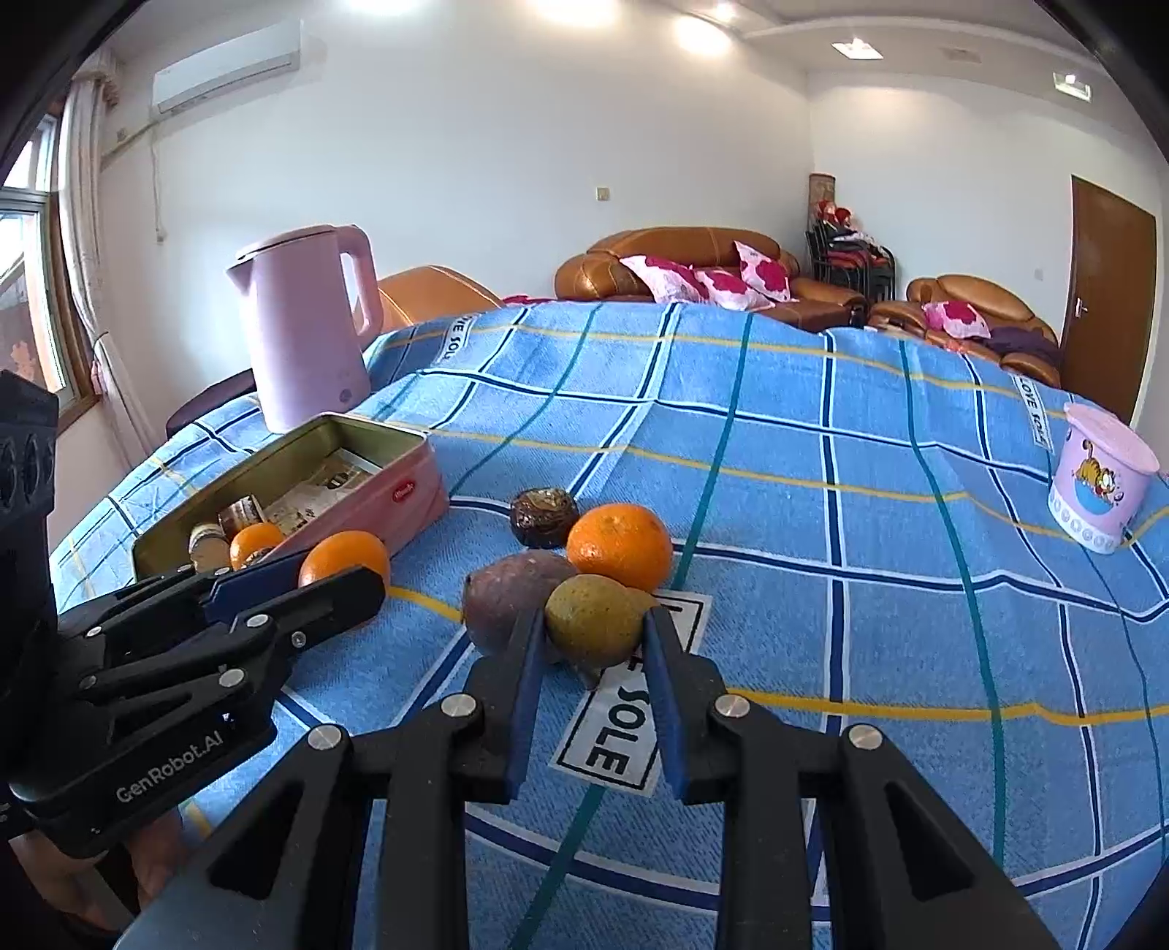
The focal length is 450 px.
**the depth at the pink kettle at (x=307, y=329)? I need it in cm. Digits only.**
36.8

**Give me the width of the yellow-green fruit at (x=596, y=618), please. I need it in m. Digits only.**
0.026

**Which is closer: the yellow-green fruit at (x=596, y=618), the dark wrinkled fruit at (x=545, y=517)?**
yellow-green fruit

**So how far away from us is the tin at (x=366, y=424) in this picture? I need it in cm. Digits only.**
28.7

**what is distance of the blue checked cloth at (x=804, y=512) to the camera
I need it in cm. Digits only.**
23.7

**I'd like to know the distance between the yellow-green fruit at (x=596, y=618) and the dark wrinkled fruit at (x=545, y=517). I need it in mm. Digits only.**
120

